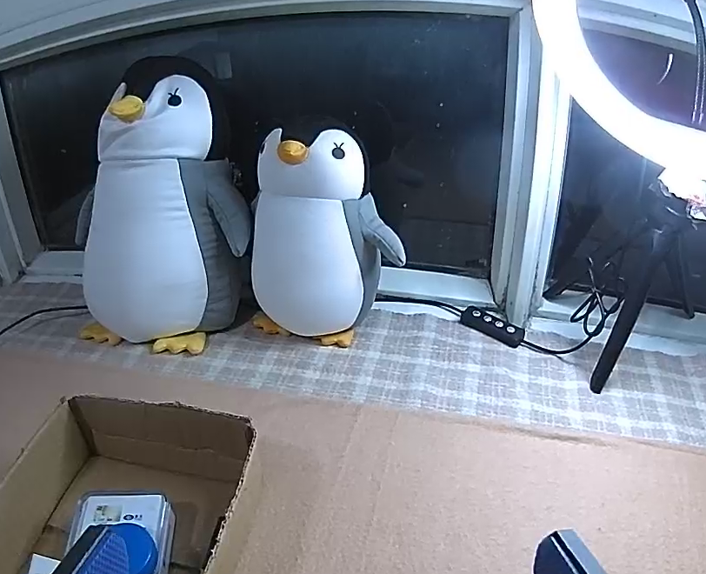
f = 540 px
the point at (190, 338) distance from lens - 54 cm.
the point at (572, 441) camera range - 41 cm.
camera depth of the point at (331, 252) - 49 cm.
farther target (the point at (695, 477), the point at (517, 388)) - The point at (517, 388).
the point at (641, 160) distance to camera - 46 cm.
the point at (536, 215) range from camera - 50 cm.
